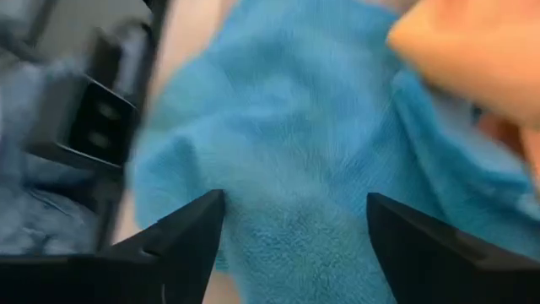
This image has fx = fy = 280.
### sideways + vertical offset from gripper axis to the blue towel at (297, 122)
right by 0.001 m, up by 0.024 m

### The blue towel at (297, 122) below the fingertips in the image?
no

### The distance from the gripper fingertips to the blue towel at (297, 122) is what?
~0.040 m

